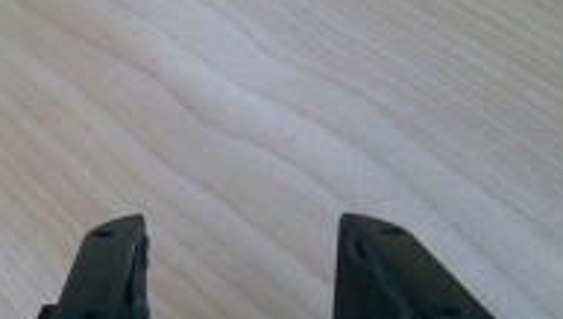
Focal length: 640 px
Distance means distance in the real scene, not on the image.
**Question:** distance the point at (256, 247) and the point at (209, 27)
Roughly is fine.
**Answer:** 67 millimeters

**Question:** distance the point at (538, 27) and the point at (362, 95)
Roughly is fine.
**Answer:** 50 millimeters

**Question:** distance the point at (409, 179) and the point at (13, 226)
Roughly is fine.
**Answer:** 102 millimeters

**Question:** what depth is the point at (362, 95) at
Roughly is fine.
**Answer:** 176 millimeters

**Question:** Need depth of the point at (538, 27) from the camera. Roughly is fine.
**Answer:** 184 millimeters

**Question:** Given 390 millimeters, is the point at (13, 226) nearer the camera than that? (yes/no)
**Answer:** yes

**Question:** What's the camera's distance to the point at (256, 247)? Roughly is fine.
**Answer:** 158 millimeters

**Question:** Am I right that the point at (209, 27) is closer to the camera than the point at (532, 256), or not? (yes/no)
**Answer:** no

